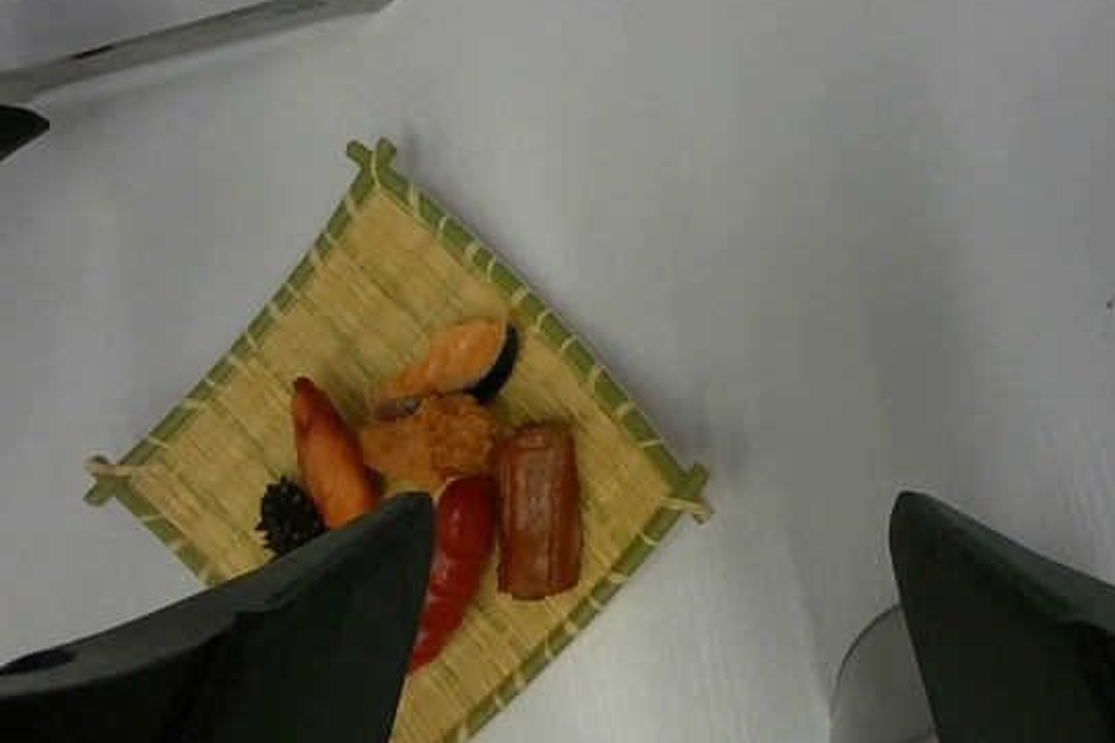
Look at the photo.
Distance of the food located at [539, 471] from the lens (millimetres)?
approximately 329 millimetres

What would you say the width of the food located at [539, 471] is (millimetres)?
approximately 31 millimetres

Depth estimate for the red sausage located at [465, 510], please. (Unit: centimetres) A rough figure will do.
approximately 33 centimetres

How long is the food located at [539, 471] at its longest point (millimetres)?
approximately 71 millimetres

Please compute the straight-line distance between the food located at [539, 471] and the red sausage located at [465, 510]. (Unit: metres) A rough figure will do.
approximately 0.04 metres

